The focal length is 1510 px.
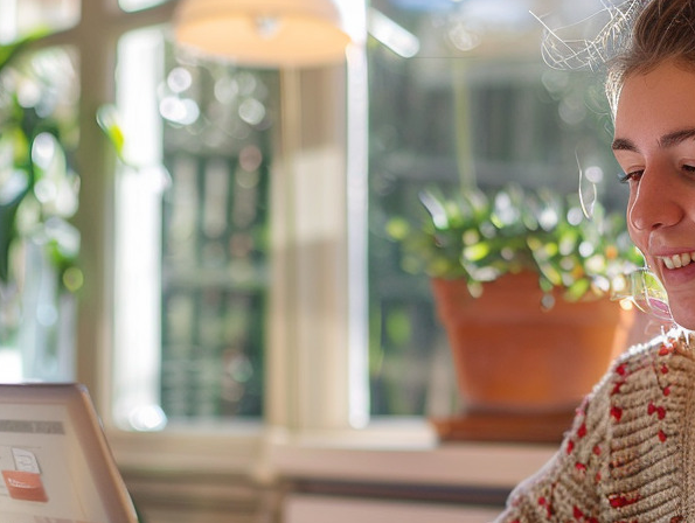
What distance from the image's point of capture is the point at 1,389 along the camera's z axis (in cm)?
93

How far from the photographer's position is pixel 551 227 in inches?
89.5

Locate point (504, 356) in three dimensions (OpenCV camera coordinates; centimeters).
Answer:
(24, 15, 232)

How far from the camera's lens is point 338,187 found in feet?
9.54

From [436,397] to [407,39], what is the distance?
26.3 inches

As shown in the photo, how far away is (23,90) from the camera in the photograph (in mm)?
3867

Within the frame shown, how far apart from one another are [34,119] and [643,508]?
2.26m

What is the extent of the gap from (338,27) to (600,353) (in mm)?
636

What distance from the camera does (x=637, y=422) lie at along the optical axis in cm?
138

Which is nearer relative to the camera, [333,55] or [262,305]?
[333,55]

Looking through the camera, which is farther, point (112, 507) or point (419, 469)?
point (419, 469)

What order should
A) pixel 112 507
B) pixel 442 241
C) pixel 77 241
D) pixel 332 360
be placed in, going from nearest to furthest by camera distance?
pixel 112 507
pixel 442 241
pixel 332 360
pixel 77 241

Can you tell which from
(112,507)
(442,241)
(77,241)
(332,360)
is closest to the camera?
(112,507)

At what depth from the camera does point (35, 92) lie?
12.5 ft

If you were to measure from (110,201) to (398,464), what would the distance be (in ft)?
4.08

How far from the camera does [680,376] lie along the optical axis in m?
1.39

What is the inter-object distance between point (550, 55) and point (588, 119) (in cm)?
13

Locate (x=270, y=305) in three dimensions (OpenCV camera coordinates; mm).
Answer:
(-154, 89, 3062)

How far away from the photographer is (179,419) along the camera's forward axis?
134 inches

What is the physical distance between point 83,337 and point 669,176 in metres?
2.44

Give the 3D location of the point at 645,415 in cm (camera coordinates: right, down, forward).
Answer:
(28, 14, 138)

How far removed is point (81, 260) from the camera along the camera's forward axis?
3.46 meters

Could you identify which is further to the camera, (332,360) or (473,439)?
(332,360)
